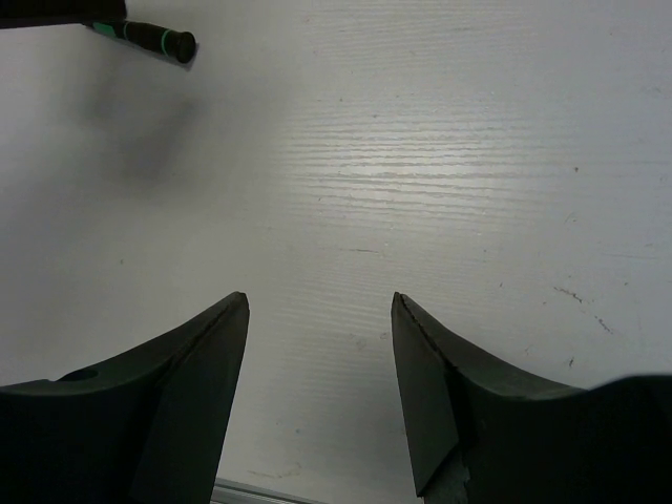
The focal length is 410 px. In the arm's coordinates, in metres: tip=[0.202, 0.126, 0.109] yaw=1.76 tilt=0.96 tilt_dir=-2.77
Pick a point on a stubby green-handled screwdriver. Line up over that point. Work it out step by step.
Stubby green-handled screwdriver: pixel (162, 41)
Going straight down, the gripper lands at: (368, 294)
Error right in the picture ≈ -0.132 m
Error up in the picture ≈ 0.163 m
Picture right, in the arm's axes = (cos(yaw), sin(yaw)) = (cos(1.76), sin(1.76)) = (-0.188, 0.982)
Picture up, in the arm's axes = (-sin(yaw), cos(yaw)) = (-0.982, -0.188)
Move = error right × picture right + error up × picture up = -0.132 × (-0.188, 0.982) + 0.163 × (-0.982, -0.188) = (-0.135, -0.160) m
Target = tip + move = (0.202, 0.126) + (-0.135, -0.160) = (0.067, -0.034) m
Length of the move = √((-0.135)² + (-0.160)²) = 0.209 m
Lined up before the move (within 0.02 m)? 0.209 ≥ 0.02, so no
